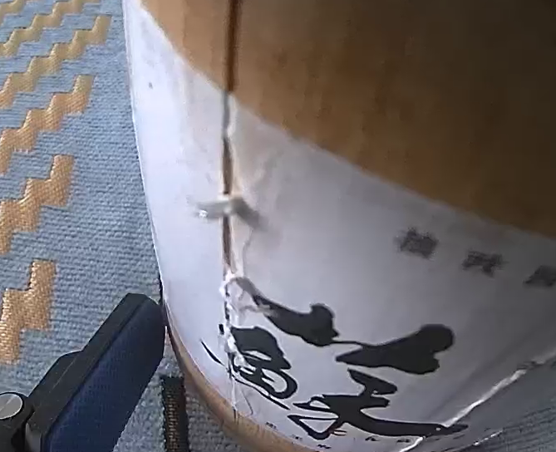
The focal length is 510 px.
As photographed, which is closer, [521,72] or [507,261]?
[521,72]

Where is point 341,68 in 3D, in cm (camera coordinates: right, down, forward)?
(1.1, -2.7, 8.4)

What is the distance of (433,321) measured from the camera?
0.427 ft

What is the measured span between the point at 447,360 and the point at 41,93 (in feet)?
1.960

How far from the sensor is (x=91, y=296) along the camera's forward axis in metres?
0.453

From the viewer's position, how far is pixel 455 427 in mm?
199

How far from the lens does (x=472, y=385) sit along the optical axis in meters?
0.155

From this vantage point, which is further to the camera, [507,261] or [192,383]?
[192,383]

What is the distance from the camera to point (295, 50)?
8.7 centimetres

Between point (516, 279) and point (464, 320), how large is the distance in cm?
2.4

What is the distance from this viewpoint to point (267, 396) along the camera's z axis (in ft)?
0.768

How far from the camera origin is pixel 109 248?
19.07 inches

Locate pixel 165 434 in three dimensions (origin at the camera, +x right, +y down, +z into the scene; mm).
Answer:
(-98, 175, 396)

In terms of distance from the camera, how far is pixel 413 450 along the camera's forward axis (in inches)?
9.51

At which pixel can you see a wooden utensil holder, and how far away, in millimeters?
(449,183), 91 millimeters

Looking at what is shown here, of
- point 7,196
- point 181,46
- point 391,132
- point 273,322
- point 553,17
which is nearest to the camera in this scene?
point 553,17

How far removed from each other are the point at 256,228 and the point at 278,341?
0.195 feet

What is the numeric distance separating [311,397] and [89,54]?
1.915 feet
